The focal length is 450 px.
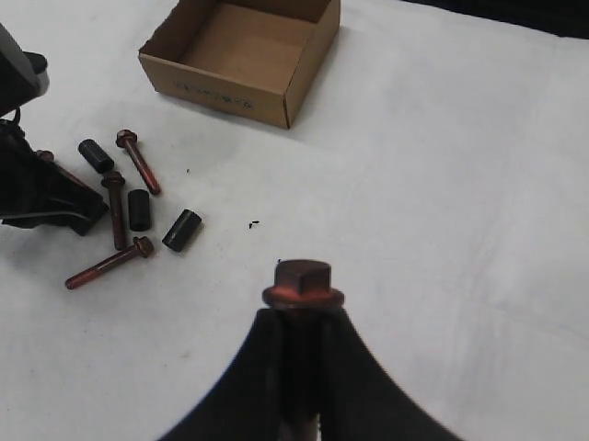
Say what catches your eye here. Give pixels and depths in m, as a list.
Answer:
- brown cardboard box (215, 92): 0.419 m

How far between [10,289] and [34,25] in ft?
1.024

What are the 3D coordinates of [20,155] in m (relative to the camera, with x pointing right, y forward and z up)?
(-0.187, 0.304, 0.030)

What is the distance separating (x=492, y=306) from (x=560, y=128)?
7.12 inches

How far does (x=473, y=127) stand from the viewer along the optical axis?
16.25 inches

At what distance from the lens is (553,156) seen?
1.290 feet

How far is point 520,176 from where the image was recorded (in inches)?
15.23

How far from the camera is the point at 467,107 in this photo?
1.385 feet

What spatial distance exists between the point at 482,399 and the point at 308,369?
270mm

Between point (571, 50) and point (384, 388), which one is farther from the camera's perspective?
point (571, 50)

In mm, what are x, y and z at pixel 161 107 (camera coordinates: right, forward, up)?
(-137, 449, 93)

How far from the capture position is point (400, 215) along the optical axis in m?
0.379

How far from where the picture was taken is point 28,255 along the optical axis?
387mm

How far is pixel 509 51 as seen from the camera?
0.447 metres

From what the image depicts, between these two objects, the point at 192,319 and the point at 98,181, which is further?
the point at 98,181

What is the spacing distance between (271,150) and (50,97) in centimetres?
24.1

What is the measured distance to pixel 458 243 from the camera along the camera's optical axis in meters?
0.365

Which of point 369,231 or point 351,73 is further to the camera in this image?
point 351,73
